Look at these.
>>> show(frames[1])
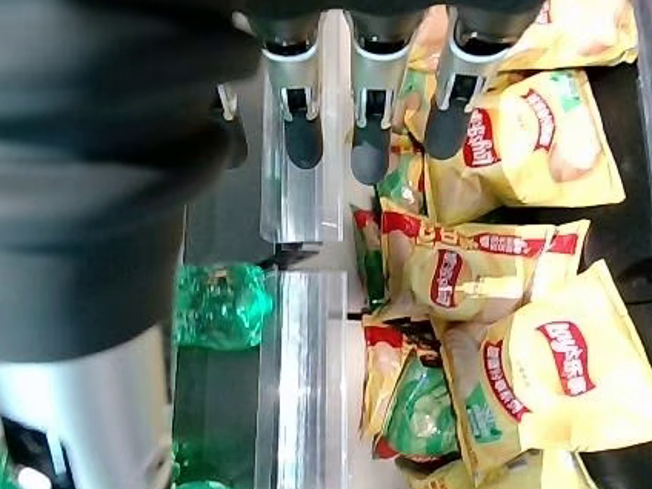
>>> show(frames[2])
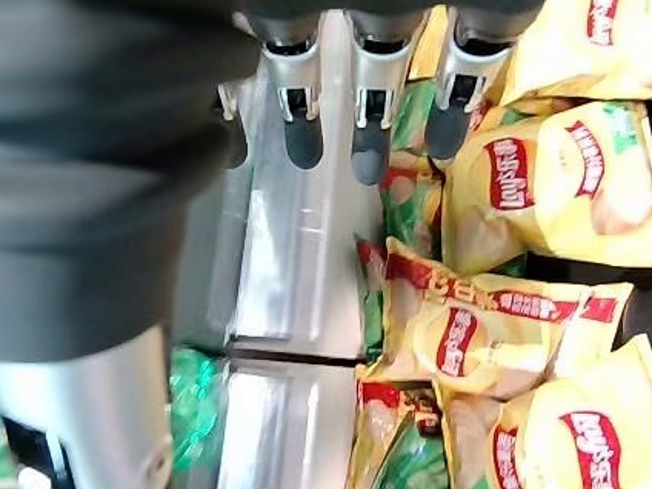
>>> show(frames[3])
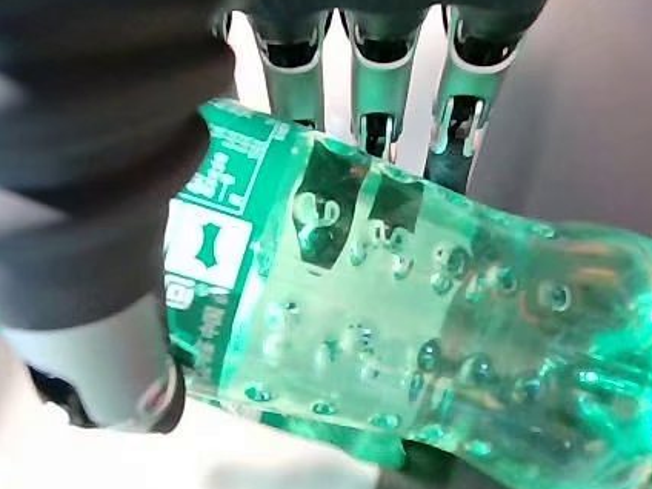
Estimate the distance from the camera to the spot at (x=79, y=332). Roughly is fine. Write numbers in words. Seven centimetres.
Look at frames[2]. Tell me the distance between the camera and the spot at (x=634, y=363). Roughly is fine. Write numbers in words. Thirty-eight centimetres.
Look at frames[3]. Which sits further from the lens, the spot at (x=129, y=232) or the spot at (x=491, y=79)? The spot at (x=491, y=79).
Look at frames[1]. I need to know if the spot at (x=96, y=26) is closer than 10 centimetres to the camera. Yes.
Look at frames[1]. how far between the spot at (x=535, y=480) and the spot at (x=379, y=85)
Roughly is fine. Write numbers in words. Thirty-nine centimetres.
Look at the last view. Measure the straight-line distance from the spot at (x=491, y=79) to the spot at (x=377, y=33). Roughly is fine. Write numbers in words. Three centimetres.
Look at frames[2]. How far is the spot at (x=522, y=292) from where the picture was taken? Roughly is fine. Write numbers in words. Forty-one centimetres.
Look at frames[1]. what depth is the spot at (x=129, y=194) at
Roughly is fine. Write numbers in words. Five centimetres.
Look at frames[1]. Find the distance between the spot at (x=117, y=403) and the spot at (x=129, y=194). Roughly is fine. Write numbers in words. Three centimetres.
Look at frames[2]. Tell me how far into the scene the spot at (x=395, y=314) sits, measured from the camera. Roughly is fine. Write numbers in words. Forty centimetres.
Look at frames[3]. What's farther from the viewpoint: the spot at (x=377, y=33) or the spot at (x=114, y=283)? The spot at (x=377, y=33).
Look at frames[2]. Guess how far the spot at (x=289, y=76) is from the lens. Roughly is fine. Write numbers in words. Fifteen centimetres.
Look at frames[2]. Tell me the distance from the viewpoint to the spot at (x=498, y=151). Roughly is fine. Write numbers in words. Forty-four centimetres.
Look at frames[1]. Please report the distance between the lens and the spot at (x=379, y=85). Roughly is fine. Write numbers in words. Sixteen centimetres.
